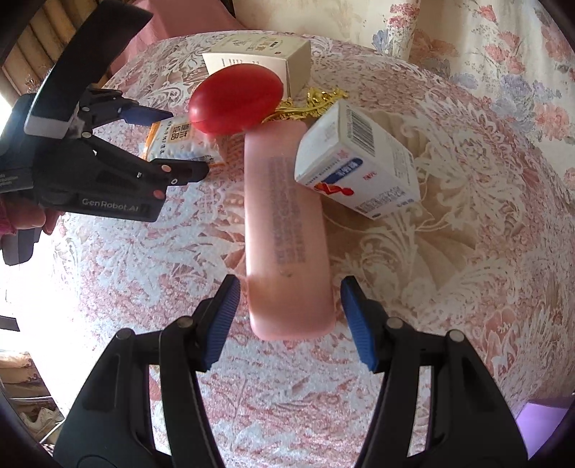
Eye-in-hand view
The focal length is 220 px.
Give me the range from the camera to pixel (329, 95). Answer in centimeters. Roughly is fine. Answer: Roughly 17 centimeters
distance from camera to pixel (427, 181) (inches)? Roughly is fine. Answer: Roughly 6 inches
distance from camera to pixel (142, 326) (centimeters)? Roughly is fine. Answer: Roughly 14 centimeters
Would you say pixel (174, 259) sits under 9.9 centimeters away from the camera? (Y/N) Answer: N
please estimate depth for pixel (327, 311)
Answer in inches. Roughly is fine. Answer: Roughly 4 inches
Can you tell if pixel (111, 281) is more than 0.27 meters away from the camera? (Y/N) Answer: N
